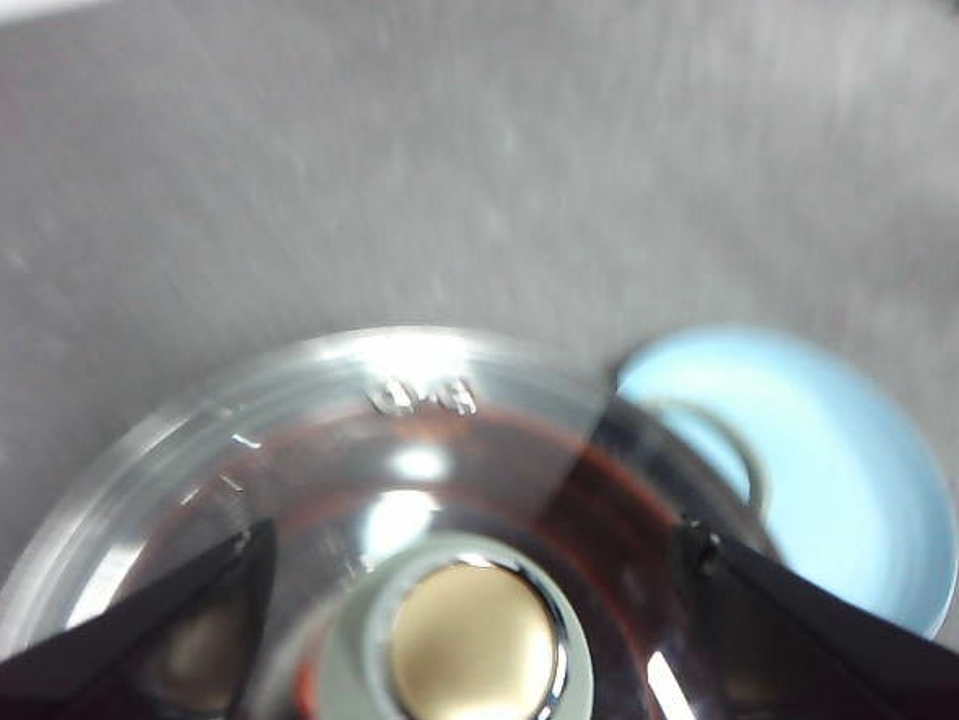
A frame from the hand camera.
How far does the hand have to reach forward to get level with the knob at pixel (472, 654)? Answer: 1.4 cm
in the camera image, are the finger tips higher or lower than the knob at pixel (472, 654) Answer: higher
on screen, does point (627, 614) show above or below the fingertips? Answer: below
